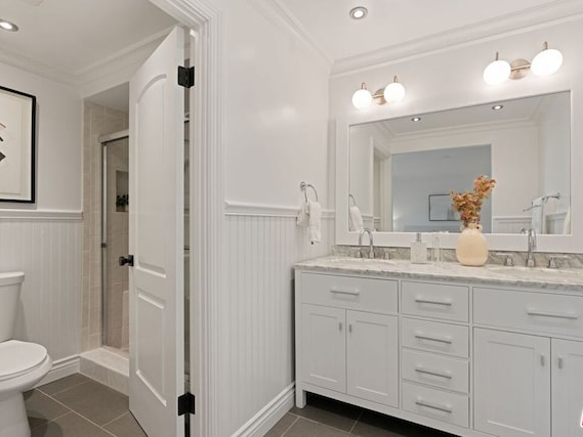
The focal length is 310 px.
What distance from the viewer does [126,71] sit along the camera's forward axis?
2.28m

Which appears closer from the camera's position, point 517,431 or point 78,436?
point 517,431

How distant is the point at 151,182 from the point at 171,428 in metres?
1.20

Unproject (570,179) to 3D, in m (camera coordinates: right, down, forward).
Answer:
(1.63, -0.23, 1.76)

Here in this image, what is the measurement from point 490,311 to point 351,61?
1.96 m

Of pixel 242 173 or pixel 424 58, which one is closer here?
pixel 242 173

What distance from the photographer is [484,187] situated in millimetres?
1918

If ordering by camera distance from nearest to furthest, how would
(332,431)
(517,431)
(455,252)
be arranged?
(517,431) → (332,431) → (455,252)

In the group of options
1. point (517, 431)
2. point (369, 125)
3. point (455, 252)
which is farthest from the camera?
point (369, 125)

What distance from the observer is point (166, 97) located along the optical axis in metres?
1.54

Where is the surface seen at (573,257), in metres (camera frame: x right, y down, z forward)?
(1.63, 0.23, 1.75)

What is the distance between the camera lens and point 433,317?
1568 millimetres

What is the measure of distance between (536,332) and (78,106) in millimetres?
3385

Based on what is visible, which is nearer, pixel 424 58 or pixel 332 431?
pixel 332 431

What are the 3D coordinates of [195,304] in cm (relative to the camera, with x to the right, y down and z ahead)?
(-44, 39, 143)

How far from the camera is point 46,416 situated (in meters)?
1.93

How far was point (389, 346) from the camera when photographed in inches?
66.0

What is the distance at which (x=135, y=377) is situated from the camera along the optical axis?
6.06 feet

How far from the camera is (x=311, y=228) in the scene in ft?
6.70

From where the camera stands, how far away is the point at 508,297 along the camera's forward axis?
1407 millimetres

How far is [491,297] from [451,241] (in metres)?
0.68

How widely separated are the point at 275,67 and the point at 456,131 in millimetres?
1298

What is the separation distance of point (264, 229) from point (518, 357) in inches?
54.1
